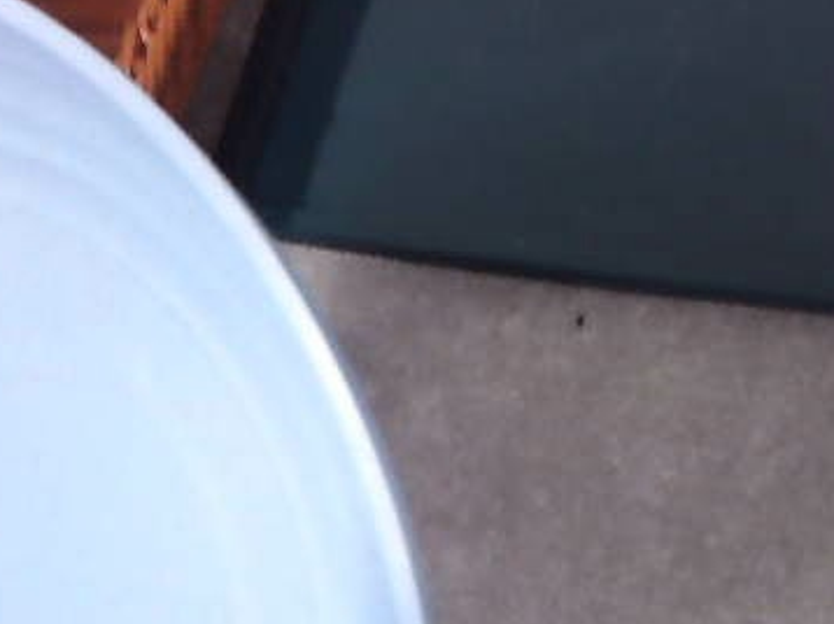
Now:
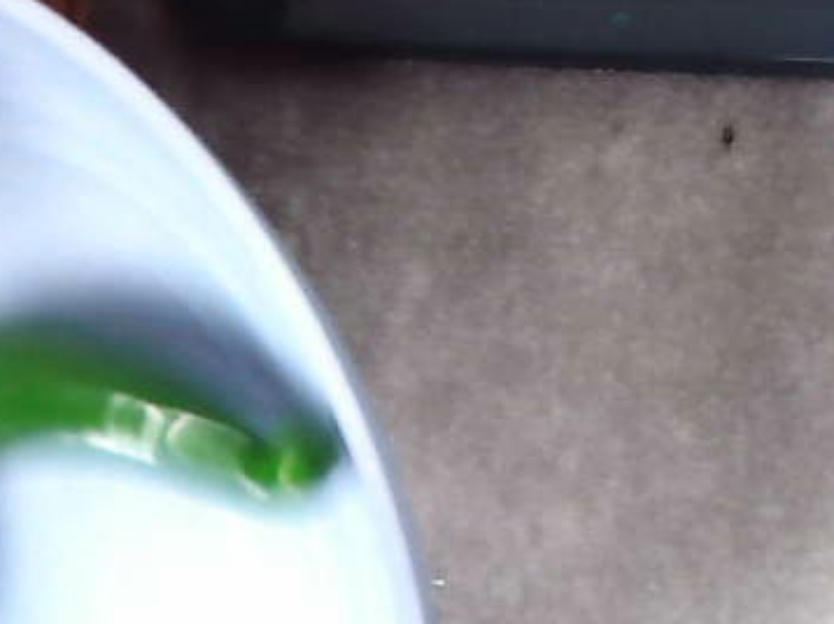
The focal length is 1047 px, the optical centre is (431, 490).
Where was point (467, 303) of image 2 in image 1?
[401, 409]
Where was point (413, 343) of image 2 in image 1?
hidden
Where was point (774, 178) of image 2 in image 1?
[606, 344]
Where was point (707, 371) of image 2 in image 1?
[558, 459]
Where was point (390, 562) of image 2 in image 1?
moved
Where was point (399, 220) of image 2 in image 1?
[359, 352]
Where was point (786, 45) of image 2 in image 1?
[616, 267]
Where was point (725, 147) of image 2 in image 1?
[578, 324]
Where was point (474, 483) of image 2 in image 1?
hidden
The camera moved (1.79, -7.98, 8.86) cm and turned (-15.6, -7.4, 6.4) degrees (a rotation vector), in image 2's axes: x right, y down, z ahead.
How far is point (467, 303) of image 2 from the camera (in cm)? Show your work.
Match in image 1: (401, 409)
Lens distortion: small
Corrected for the turn = (401, 409) rotated by (15.6, 7.4, -6.4) degrees = (513, 104)
Shift in y = 104 - 303 = -199 px
Pixels from centre = 104 - 490 = -386 px
Depth = (focal length * move down - pixels from centre * move ahead) / shift = (1047 * (-7.98) - (-386) * 8.86) / (-199) = (-8355.06 - (-3419.96)) / (-199) = -4935.1 / (-199) = 24.8 cm
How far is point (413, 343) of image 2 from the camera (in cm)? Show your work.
Match in image 1: hidden, so can't triangulate
Estimated depth: about 25.3 cm
